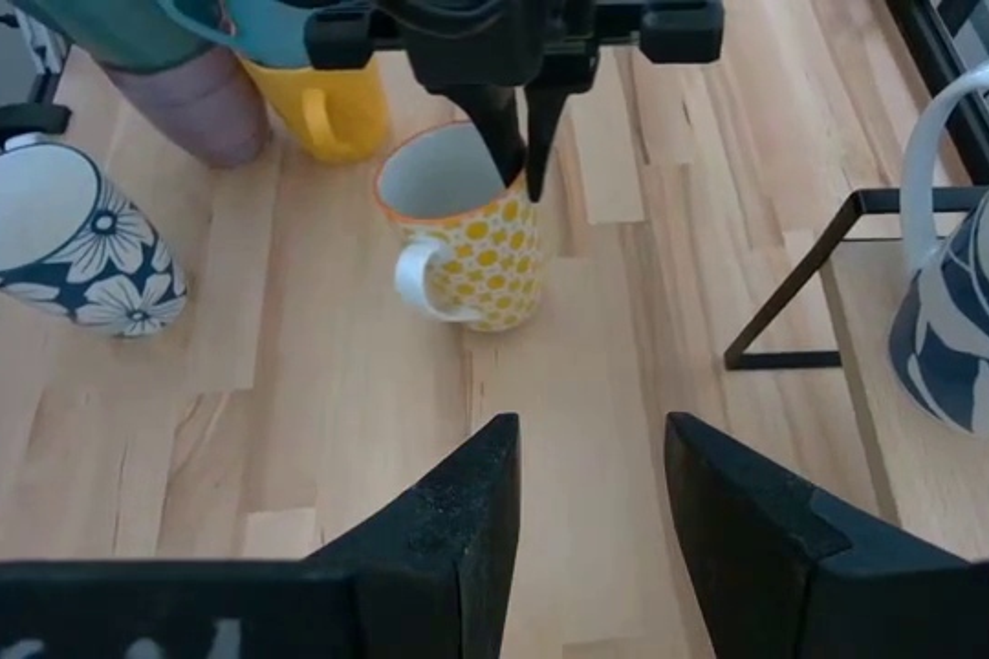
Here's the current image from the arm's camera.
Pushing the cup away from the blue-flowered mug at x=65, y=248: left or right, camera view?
Right

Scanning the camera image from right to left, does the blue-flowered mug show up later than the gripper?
Yes

